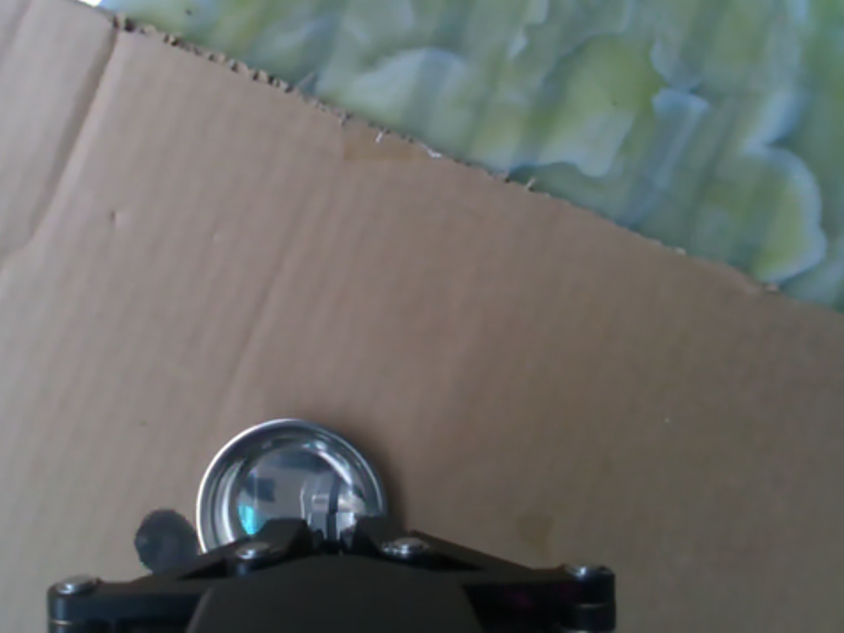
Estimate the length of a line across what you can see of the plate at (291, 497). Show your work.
Real size ≈ 5.7 cm
Edge pixels: (200, 486), (375, 477)
Size in the image = √((375 - 200)² + (486 - 477)²) = 175 px
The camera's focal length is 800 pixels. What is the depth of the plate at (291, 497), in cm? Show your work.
Distance from the camera = focal length · real size / size in the image = 800 · 5.7 / 175 = 26.1 cm
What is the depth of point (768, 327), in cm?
26.6
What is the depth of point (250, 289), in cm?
26.5
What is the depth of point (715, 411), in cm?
26.6
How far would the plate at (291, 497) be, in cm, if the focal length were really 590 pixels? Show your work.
Distance from the camera = focal length · real size / size in the image = 590 · 5.7 / 175 = 19.2 cm
